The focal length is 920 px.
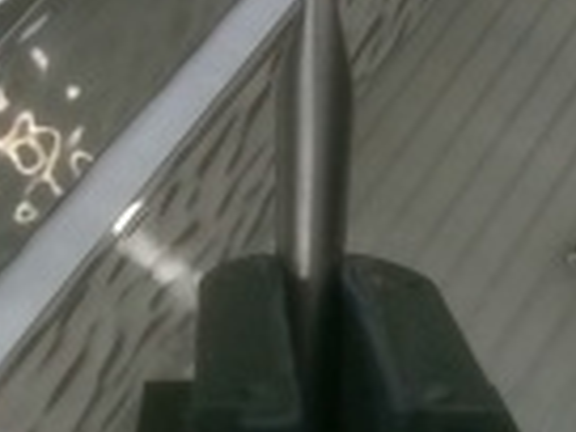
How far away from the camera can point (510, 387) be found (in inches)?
9.29

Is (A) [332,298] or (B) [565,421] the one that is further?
(B) [565,421]

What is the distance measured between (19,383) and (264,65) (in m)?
0.081

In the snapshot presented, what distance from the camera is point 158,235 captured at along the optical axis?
0.622ft

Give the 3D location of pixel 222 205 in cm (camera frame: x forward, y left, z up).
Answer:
(21.2, 1.5, 0.2)

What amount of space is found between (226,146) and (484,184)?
0.296 feet

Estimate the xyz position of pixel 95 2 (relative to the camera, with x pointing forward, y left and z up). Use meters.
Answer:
(0.215, 0.045, 0.050)

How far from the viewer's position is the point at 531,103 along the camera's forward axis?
265 millimetres

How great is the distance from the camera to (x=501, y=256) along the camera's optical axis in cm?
24.9

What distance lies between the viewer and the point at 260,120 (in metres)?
0.206

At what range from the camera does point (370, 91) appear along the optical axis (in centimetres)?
26.7

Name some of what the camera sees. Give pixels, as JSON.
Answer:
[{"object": "slim silver metal knife", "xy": [319, 78]}]

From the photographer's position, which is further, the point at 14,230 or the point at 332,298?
the point at 14,230

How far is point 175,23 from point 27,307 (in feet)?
0.287

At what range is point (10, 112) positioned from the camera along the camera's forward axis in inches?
8.28

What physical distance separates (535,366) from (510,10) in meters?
0.105

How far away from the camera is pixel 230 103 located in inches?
7.36

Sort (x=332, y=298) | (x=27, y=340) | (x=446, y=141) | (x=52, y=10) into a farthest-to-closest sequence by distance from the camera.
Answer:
1. (x=446, y=141)
2. (x=52, y=10)
3. (x=27, y=340)
4. (x=332, y=298)
